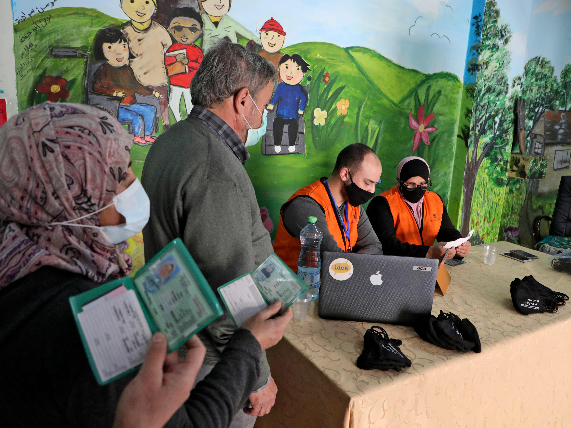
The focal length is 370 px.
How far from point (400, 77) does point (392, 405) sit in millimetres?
3104

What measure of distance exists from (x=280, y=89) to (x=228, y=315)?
2195 millimetres

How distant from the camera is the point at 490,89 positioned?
3.90 metres

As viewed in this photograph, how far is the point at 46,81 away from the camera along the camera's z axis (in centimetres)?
209

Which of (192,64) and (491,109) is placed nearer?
(192,64)

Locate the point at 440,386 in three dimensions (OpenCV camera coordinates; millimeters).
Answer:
(529, 589, 1273)

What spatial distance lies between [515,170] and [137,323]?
4.65 metres

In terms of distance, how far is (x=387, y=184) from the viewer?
3.65 meters

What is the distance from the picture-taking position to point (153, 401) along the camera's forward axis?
61 centimetres

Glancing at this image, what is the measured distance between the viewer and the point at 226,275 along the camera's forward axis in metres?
1.09

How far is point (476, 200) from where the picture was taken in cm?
417

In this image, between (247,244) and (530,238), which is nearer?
(247,244)

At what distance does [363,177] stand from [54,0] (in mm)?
2022

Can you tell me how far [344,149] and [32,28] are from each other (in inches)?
75.0

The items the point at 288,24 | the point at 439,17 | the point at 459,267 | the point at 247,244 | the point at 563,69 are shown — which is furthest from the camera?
the point at 563,69

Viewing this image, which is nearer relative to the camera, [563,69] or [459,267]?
[459,267]

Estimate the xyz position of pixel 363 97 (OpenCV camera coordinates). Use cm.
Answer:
(70, -105, 335)

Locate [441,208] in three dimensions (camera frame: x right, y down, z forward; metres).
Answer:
(1.18, -0.04, 2.84)

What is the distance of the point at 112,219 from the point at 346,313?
1.00 m

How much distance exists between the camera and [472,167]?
400 centimetres

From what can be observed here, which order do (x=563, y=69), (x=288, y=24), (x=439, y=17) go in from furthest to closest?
1. (x=563, y=69)
2. (x=439, y=17)
3. (x=288, y=24)

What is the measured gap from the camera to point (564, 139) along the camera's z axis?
4359 millimetres

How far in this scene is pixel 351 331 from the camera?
1443 mm
